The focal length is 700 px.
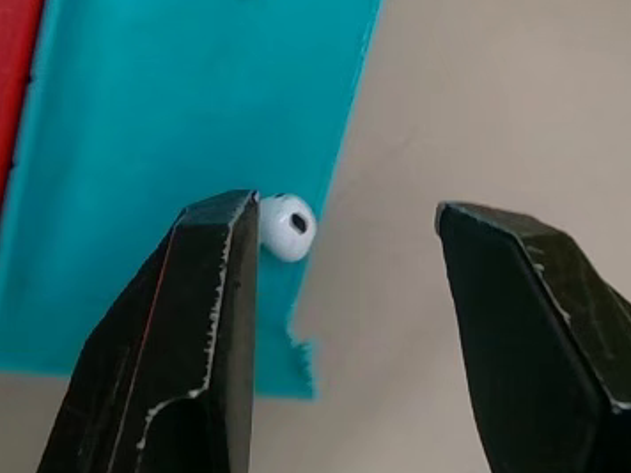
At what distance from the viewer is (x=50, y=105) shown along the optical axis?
0.141 m

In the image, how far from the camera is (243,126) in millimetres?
159

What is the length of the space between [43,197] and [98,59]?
0.103 feet

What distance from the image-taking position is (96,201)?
15.1 centimetres

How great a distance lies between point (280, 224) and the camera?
0.158m

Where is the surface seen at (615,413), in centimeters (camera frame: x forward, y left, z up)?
(6.3, -2.6, -1.5)

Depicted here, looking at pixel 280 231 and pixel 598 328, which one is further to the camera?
pixel 280 231

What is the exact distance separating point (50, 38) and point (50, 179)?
0.030 meters

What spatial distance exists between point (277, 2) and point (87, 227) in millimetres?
65

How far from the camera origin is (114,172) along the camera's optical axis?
15.2 cm

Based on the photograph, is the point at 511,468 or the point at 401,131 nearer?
the point at 511,468

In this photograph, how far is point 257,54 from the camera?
156 mm

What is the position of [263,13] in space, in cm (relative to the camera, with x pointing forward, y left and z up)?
(15.3, 1.2, 5.0)

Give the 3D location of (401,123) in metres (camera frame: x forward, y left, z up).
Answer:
(0.172, -0.021, 0.028)

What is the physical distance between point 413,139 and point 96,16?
80mm

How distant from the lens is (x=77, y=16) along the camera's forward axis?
0.453 ft

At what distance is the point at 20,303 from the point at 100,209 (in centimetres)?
2.6

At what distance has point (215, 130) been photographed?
157 millimetres

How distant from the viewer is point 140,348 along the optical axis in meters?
0.067
